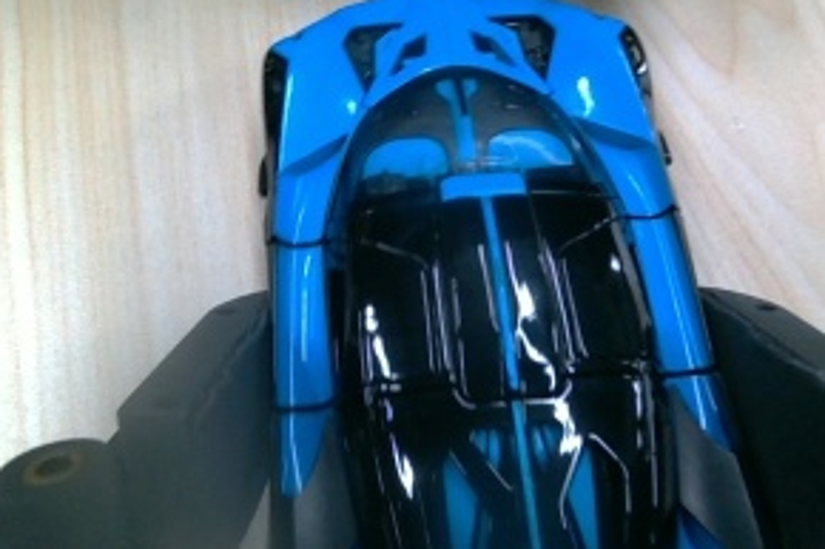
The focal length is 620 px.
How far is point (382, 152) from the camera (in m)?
0.081
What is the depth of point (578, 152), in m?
0.082
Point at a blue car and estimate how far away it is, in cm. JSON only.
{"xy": [496, 382], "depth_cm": 6.7}
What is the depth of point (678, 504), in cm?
6.8
